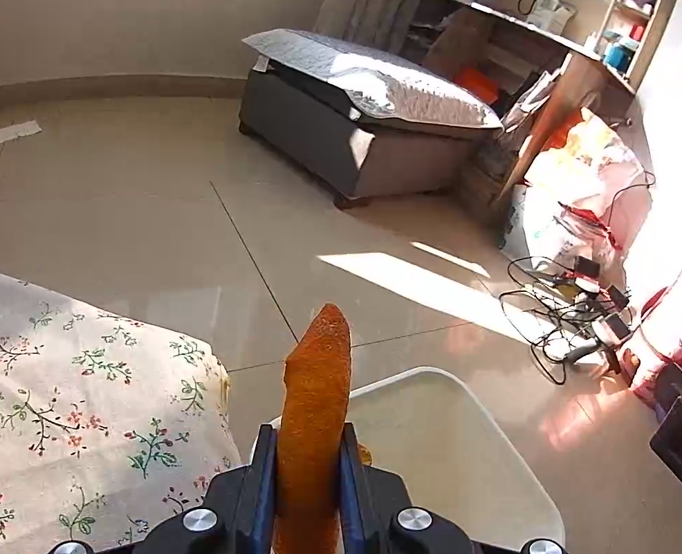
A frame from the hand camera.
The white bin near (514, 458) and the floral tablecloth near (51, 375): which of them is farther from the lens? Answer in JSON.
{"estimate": "white bin"}
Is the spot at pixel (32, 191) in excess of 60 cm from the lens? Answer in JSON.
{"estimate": true}
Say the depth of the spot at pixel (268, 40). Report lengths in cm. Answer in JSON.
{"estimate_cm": 115.3}
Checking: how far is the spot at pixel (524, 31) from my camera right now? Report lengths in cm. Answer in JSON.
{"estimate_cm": 132.9}
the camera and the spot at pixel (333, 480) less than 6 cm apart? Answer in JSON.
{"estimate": false}
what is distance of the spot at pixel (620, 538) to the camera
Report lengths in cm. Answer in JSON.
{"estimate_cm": 57.9}
